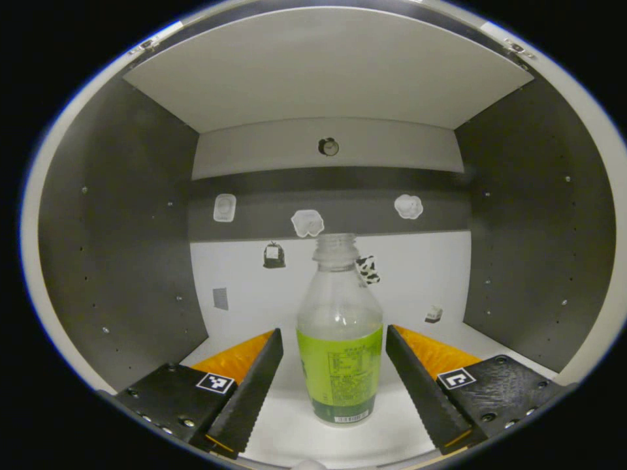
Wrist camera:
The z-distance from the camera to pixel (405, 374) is eighty-nine millimetres.
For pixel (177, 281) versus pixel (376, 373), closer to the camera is pixel (376, 373).
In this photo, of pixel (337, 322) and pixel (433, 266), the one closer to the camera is pixel (337, 322).
